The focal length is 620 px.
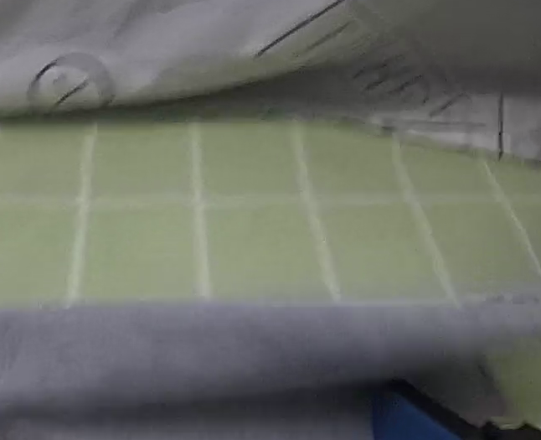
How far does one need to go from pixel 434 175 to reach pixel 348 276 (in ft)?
0.214

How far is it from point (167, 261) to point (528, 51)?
0.156 m

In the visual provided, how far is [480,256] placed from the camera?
20.0cm

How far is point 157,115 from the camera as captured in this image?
0.748 feet

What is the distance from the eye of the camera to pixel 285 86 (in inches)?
8.84

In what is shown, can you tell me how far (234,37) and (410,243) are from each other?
0.090m

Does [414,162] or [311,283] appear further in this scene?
[414,162]

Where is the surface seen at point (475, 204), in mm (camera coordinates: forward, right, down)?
(220, 75, -6)

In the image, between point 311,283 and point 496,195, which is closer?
point 311,283

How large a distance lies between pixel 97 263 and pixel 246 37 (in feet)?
0.297

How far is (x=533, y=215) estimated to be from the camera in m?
0.220

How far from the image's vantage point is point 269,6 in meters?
0.199

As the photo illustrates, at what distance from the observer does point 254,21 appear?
0.664 feet

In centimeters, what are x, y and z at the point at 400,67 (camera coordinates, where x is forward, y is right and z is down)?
(22.1, 4.9, -5.5)

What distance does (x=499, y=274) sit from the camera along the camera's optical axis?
0.643 ft

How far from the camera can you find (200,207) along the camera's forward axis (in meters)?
0.198

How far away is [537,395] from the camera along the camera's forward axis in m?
0.162

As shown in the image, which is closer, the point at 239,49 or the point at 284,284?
the point at 284,284

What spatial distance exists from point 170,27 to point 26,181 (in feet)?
0.235

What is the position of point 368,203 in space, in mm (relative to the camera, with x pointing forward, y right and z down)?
(211, 33, -6)

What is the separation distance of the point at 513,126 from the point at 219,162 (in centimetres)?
12.3
